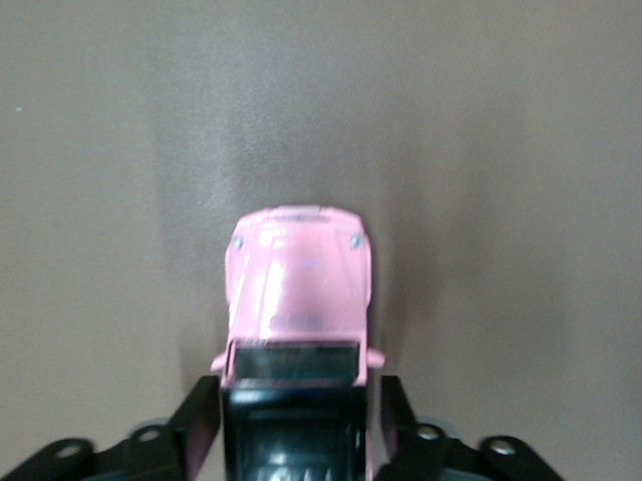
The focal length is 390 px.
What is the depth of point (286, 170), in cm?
15.2
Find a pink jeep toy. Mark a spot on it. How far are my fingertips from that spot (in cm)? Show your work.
Where the fingertips would meet: at (299, 391), depth ≈ 16.4 cm
Pink jeep toy: at (297, 358), depth ≈ 13.3 cm
Ahead = object depth − fingertip depth = 13.3 − 16.4 = -3.1 cm
Right of the fingertips ≈ 0.1 cm
Down from the fingertips ≈ -2.3 cm
Distance = √(ahead² + right² + down²) = √((-3.1)² + 0.1² + (-2.3)²) = 3.9 cm
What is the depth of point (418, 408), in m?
0.163
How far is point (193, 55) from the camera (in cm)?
14.7
